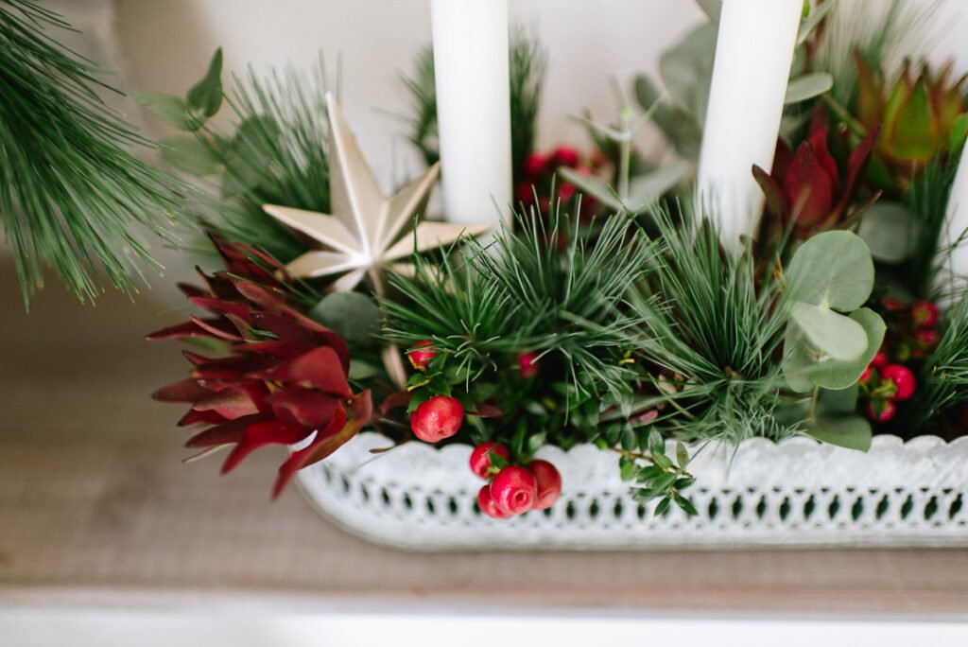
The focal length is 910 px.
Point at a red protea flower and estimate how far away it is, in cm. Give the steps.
Location: (265, 370)
Opposite edges: (216, 240), (315, 461)
Size in pixels = √((315 - 216)² + (461 - 240)²) = 242 px
Actual size ≈ 7.3 cm
Distance from the camera = focal length · actual size / size in pixels = 910 · 7.3 / 242 = 27.5 cm
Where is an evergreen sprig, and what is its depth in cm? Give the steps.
Location: (710, 337)
Opposite edges: (684, 218), (734, 442)
Size in pixels = √((734 - 684)² + (442 - 218)²) = 230 px
Actual size ≈ 7.3 cm
Distance from the camera = focal length · actual size / size in pixels = 910 · 7.3 / 230 = 28.9 cm
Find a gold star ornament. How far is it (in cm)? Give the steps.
Location: (363, 218)
Opposite edges: (267, 204), (487, 230)
Size in pixels = √((487 - 267)² + (230 - 204)²) = 222 px
Actual size ≈ 7.7 cm
Distance from the camera = focal length · actual size / size in pixels = 910 · 7.7 / 222 = 31.6 cm
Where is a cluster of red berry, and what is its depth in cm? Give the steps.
Location: (487, 456)
Opposite edges: (407, 356), (539, 509)
Size in pixels = √((539 - 407)² + (509 - 356)²) = 202 px
Actual size ≈ 6.4 cm
Distance from the camera = focal length · actual size / size in pixels = 910 · 6.4 / 202 = 28.8 cm
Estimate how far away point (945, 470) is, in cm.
30.6
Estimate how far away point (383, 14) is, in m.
0.387
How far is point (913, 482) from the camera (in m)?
0.309
